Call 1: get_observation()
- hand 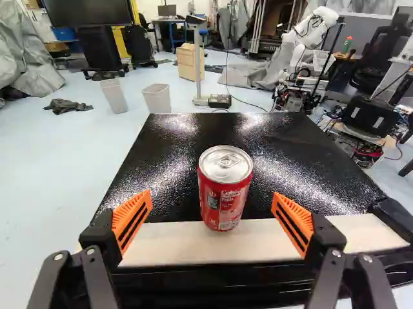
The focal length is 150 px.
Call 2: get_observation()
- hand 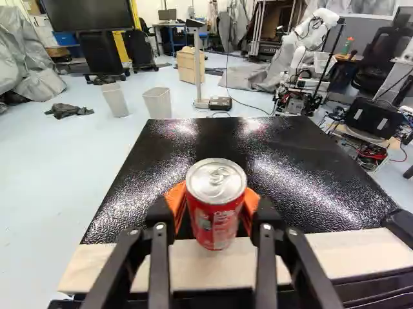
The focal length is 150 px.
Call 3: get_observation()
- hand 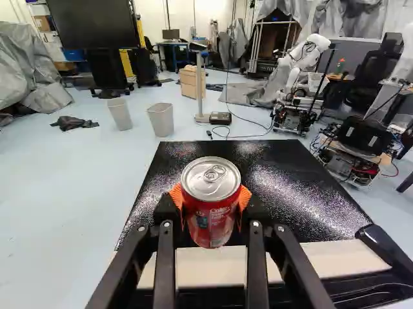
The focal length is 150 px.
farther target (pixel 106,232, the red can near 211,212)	pixel 106,232
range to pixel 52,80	2.9 m
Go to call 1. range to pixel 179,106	2.4 m
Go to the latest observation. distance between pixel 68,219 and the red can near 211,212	1.5 m
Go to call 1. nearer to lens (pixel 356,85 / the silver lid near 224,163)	the silver lid near 224,163
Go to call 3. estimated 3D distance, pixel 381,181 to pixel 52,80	5.3 m
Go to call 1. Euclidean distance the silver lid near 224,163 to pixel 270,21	5.6 m
